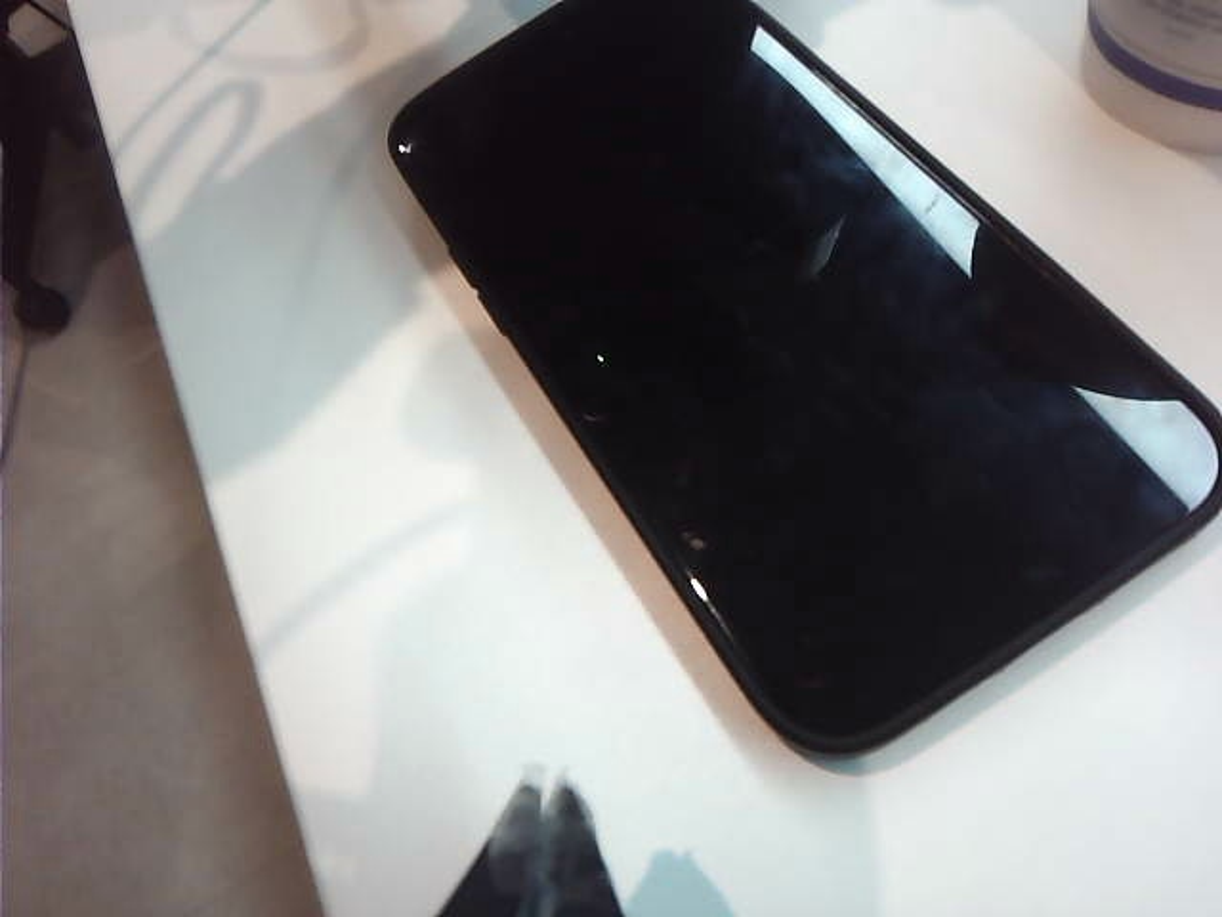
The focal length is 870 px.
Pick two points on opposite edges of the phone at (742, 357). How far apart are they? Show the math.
True size ≈ 8.6 cm
Opposite edges: (590, 461), (979, 197)
Size in the image = √((979 − 590)² + (461 − 197)²) = 470 px
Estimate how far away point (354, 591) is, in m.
0.16
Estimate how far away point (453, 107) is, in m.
0.20
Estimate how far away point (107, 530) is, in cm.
115.3
